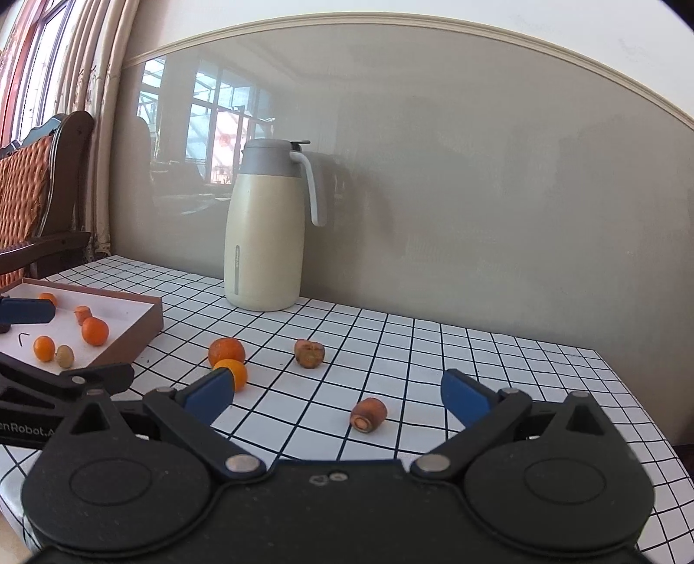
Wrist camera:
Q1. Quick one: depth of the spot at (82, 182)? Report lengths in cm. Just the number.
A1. 63.4

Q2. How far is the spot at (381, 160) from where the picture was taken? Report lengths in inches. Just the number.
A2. 20.7

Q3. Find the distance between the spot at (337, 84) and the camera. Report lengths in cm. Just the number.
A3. 50.1

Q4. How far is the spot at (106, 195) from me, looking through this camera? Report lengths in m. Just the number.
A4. 0.679

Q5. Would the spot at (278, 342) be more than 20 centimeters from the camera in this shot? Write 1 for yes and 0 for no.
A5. 1

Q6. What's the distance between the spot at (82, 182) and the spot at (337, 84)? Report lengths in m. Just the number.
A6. 0.714

